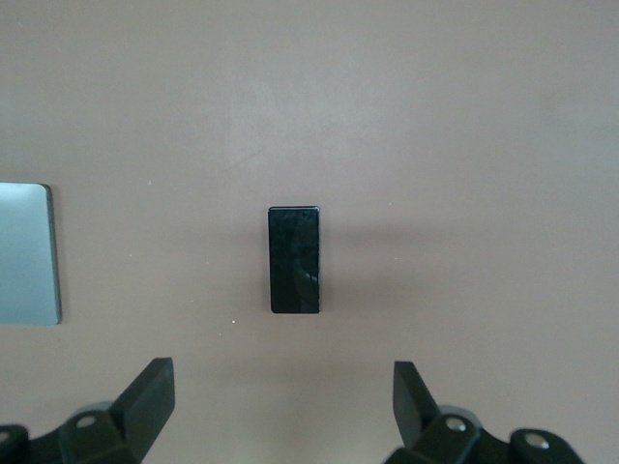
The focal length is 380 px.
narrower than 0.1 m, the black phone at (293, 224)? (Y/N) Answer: Y
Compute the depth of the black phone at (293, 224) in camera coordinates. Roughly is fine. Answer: About 0.53 m.
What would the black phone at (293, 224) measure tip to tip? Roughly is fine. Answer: 0.15 m end to end.
